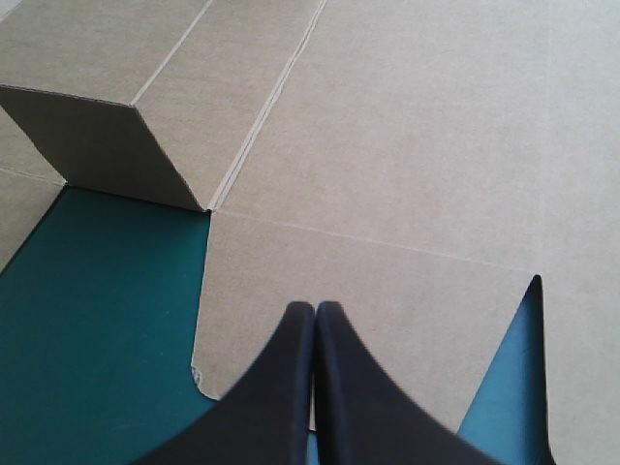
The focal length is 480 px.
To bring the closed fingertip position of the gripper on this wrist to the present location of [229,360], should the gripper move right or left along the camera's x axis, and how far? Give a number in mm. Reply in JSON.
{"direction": "left", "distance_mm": 40}

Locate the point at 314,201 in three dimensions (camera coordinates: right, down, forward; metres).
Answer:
(0.003, -0.005, 0.287)

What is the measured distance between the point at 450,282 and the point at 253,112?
17.8 cm

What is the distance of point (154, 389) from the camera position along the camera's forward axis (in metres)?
0.229

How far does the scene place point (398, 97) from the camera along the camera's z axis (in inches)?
13.30

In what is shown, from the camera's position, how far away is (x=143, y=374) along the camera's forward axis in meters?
0.233

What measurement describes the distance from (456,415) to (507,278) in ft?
0.251

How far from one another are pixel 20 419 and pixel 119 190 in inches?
5.17

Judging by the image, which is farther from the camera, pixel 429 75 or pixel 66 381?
pixel 429 75

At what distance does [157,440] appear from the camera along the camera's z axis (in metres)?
0.216

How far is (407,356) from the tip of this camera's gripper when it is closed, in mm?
122

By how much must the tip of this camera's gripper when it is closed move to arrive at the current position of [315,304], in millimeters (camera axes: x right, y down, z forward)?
(2, 17, 125)

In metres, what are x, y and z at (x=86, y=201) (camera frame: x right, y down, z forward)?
(-0.138, -0.006, 0.299)

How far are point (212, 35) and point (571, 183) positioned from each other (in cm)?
28.8

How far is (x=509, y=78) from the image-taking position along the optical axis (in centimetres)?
34.2

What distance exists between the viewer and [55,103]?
0.231m

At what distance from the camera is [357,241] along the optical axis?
0.269 m

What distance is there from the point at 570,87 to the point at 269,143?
0.210m

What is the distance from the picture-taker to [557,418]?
210mm

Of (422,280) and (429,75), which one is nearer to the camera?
(422,280)

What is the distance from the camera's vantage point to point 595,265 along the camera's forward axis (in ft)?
0.827

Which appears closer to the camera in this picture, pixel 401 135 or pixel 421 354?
pixel 421 354

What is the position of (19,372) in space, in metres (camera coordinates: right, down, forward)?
(-0.142, 0.080, 0.238)

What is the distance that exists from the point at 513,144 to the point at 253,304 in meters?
0.191

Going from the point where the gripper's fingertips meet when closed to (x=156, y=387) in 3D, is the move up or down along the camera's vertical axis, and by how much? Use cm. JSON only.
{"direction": "down", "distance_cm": 5.2}
